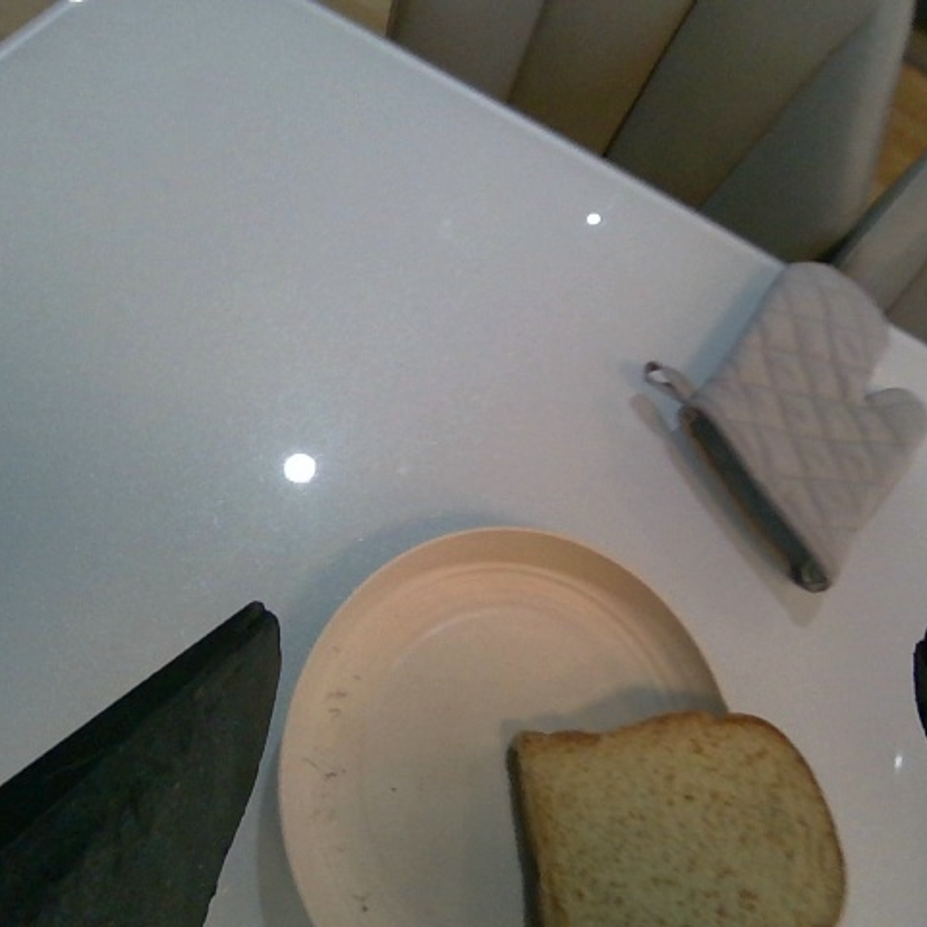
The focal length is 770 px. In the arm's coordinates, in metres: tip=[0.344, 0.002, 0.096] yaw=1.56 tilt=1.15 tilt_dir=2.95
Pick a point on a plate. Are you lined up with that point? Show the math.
Plate: at (495, 632)
Going straight down, the gripper lands at: (294, 855)
Offset right in the image ≈ 0.086 m
Offset up in the image ≈ 0.112 m
Image right, in the arm's axes = (cos(yaw), sin(yaw)) = (cos(1.56), sin(1.56)) = (0.011, 1.000)
Image up, in the arm's axes = (-sin(yaw), cos(yaw)) = (-1.000, 0.011)
Move = offset right × image right + offset up × image up = 0.086 × (0.011, 1.000) + 0.112 × (-1.000, 0.011) = (-0.111, 0.087) m
Goal = tip + move = (0.344, 0.002) + (-0.111, 0.087) = (0.233, 0.089) m
Length of the move = √((-0.111)² + 0.087²) = 0.141 m
Lined up (within 0.02 m)? 0.141 ≥ 0.02, so no
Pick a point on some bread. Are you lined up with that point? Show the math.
Bread: at (688, 819)
Going straight down, the gripper lands at: (294, 855)
Offset right in the image ≈ 0.162 m
Offset up in the image ≈ 0.023 m
Image right, in the arm's axes = (cos(yaw), sin(yaw)) = (cos(1.56), sin(1.56)) = (0.011, 1.000)
Image up, in the arm's axes = (-sin(yaw), cos(yaw)) = (-1.000, 0.011)
Move = offset right × image right + offset up × image up = 0.162 × (0.011, 1.000) + 0.023 × (-1.000, 0.011) = (-0.021, 0.162) m
Goal = tip + move = (0.344, 0.002) + (-0.021, 0.162) = (0.323, 0.164) m
Length of the move = √((-0.021)² + 0.162²) = 0.163 m
Lined up (within 0.02 m)? 0.163 ≥ 0.02, so no
